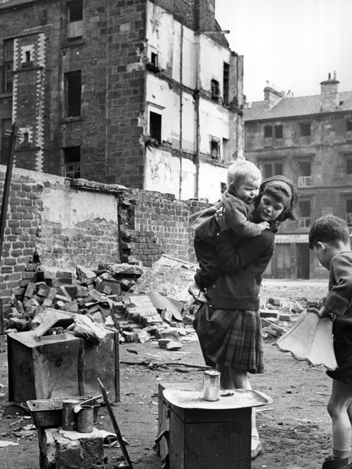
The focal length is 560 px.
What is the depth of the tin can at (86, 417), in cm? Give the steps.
Edge pixels: (85, 405), (84, 433)
Real size ≈ 16.8 cm
Size in pixels = √((85 - 84)² + (433 - 405)²) = 28 px
Depth = focal length × real size / size in pixels = 560 × 16.8 / 28 = 336.0 cm
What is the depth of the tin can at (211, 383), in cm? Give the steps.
Edge pixels: (212, 369), (210, 401)
Real size ≈ 18.7 cm
Size in pixels = √((212 - 210)² + (401 - 369)²) = 32 px
Depth = focal length × real size / size in pixels = 560 × 18.7 / 32 = 327.2 cm
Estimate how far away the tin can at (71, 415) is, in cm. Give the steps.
Edge pixels: (70, 399), (68, 431)
Real size ≈ 19.0 cm
Size in pixels = √((70 - 68)² + (431 - 399)²) = 32 px
Depth = focal length × real size / size in pixels = 560 × 19.0 / 32 = 332.5 cm
